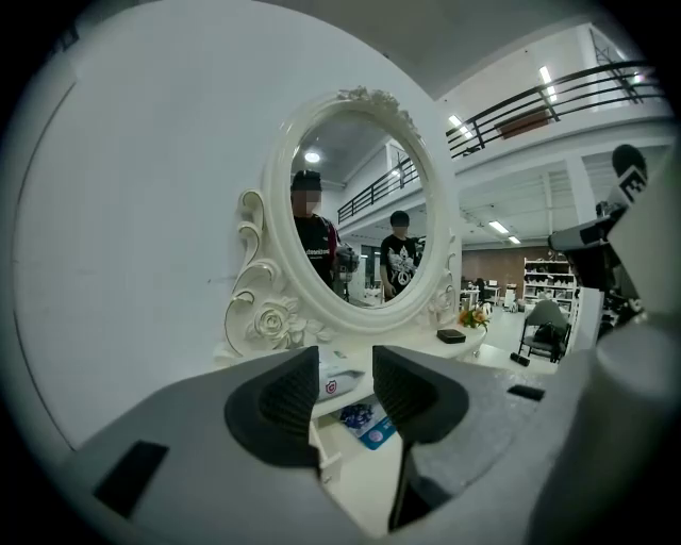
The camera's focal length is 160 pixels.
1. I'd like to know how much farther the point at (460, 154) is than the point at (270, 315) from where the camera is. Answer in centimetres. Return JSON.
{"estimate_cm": 186.6}
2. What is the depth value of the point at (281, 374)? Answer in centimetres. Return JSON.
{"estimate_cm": 6.0}
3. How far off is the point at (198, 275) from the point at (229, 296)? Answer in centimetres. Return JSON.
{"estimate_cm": 6.7}
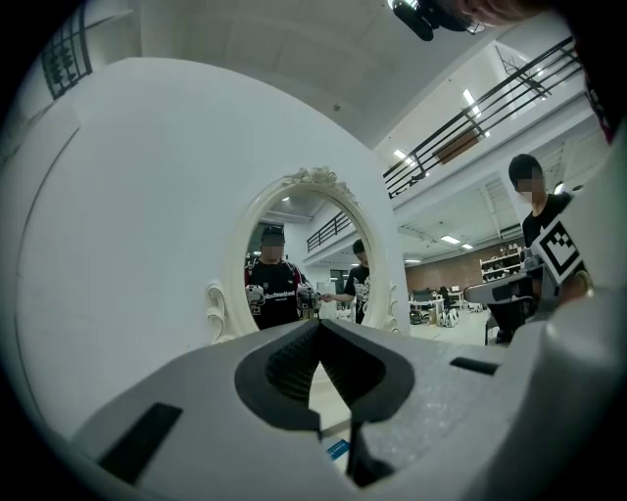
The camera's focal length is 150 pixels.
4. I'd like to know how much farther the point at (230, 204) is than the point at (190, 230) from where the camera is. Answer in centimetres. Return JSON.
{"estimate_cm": 5.8}
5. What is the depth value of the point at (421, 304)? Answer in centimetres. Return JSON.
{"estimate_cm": 424.5}
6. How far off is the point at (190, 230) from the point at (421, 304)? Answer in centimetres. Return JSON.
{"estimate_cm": 593.1}
